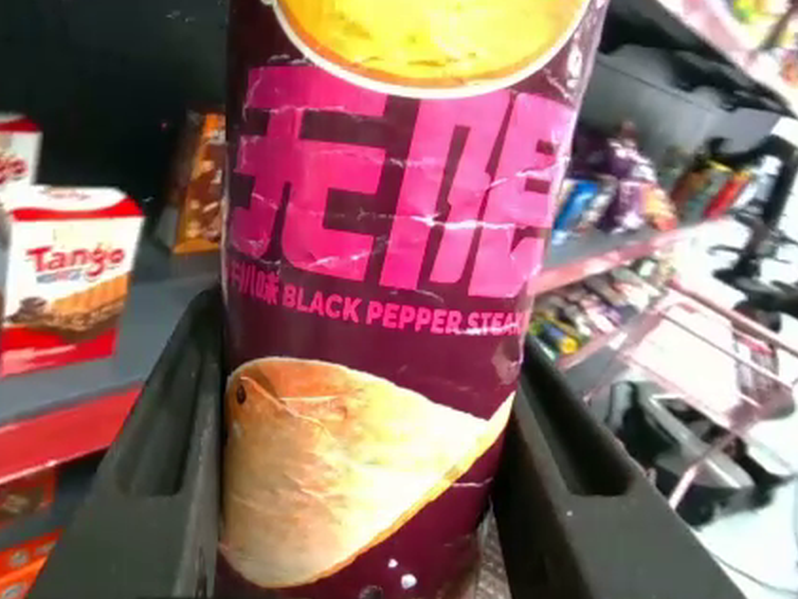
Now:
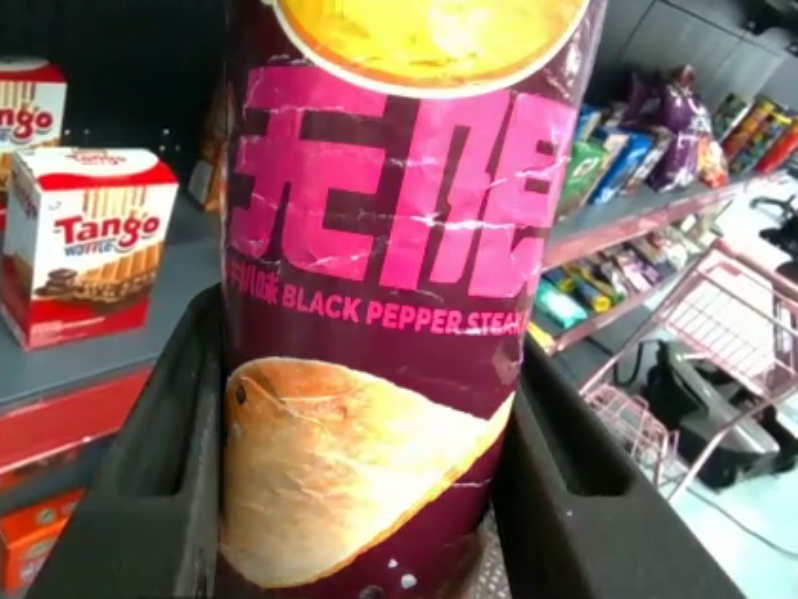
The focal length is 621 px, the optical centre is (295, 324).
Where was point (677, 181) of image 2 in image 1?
[626, 224]
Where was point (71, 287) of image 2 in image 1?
[41, 314]
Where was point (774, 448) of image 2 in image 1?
[748, 483]
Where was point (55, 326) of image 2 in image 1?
[27, 354]
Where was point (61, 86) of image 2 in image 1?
[35, 136]
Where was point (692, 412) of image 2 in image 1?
[666, 450]
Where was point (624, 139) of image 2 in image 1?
[571, 185]
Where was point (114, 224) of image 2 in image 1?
[82, 255]
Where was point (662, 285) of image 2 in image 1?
[625, 326]
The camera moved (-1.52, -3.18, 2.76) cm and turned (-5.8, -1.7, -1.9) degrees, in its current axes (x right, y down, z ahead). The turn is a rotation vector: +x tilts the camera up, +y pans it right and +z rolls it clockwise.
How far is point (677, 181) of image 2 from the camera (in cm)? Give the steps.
Same point in image 1: (626, 224)
Lens distortion: small
Without the rotation = (626, 224) rotated by (5.8, 1.7, 1.9) degrees = (662, 168)
Parallax in x = 662 − 677 = -15 px
Pixels from centre = 662 − 295 = 367 px
Depth = (focal length × move right − pixels from centre × move ahead) / parallax = (621 × (-1.52) − 367 × 2.76) / (-15) = (-943.92 − 1012.92) / (-15) = -1956.84 / (-15) = 130.5 cm
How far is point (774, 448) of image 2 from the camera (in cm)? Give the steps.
Same point in image 1: (748, 483)
Lens distortion: too large to triangulate
Estimated depth ≈ 181.4 cm
